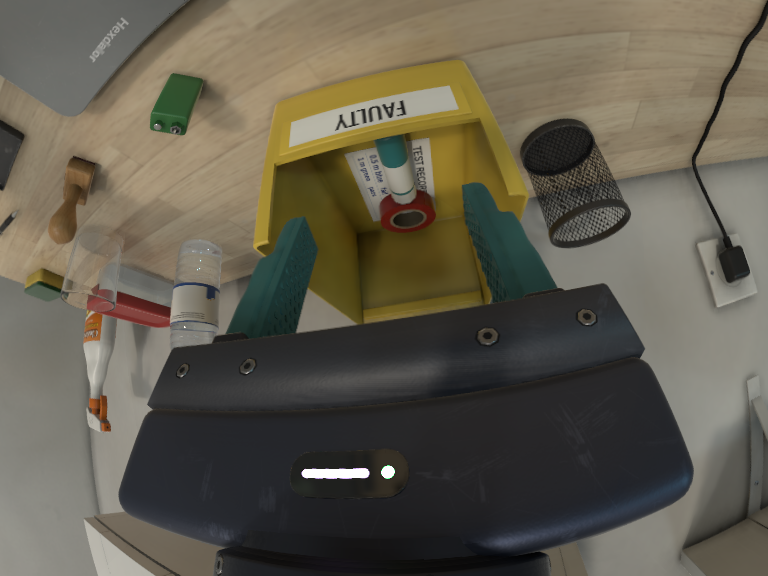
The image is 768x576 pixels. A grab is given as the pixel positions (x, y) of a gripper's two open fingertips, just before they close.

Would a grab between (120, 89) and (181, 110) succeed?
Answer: No

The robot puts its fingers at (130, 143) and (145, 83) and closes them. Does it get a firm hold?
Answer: No

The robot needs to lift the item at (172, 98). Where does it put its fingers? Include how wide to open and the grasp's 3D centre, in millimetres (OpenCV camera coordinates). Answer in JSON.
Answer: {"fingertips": [[138, 89], [220, 107]], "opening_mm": 63, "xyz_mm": [-139, -129, 169]}

